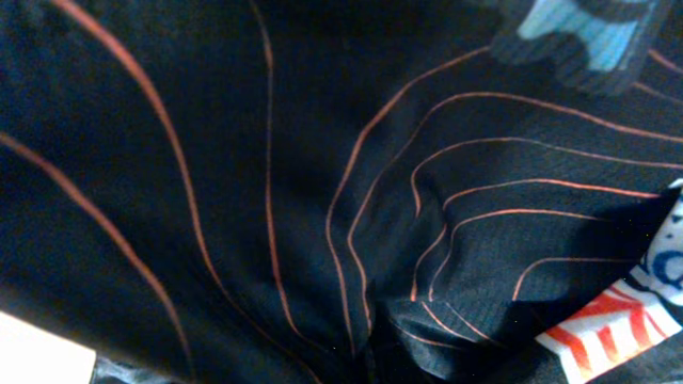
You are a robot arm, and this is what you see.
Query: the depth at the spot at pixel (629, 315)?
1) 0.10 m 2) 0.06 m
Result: 1
